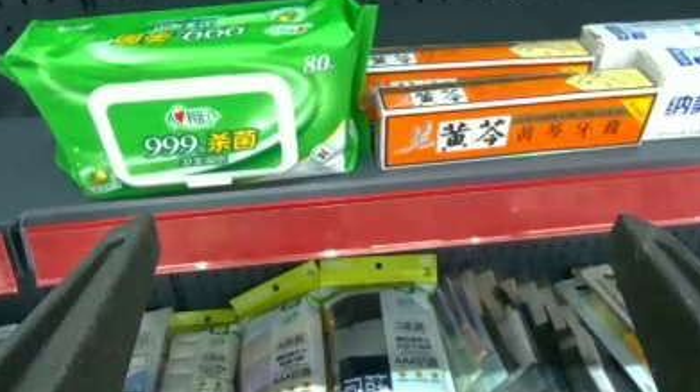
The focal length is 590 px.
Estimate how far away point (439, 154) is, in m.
0.43
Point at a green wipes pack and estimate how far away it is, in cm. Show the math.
Position in the image: (199, 95)
Endpoints: (182, 11), (200, 184)
Size in pixels = sqrt((200 - 182)^2 + (184 - 11)^2) = 174 px
Real size: about 11.1 cm
Distance = focal length * real size / size in pixels = 590 * 11.1 / 174 = 37.6 cm
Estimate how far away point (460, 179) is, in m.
0.42
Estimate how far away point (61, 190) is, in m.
0.41
